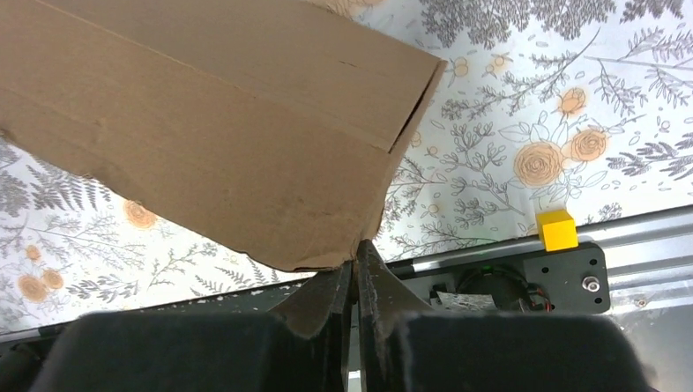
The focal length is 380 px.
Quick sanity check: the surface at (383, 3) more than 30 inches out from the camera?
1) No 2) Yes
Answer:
1) No
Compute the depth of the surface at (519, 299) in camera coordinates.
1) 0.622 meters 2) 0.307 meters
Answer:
2) 0.307 meters
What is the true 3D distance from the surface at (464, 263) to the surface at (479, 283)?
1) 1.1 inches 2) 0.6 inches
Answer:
1) 1.1 inches
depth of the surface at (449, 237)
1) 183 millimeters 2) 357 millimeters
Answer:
2) 357 millimeters
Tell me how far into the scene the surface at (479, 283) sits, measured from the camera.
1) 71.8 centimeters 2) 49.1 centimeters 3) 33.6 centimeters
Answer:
3) 33.6 centimeters
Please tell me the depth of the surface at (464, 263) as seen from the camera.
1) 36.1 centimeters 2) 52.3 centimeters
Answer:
1) 36.1 centimeters
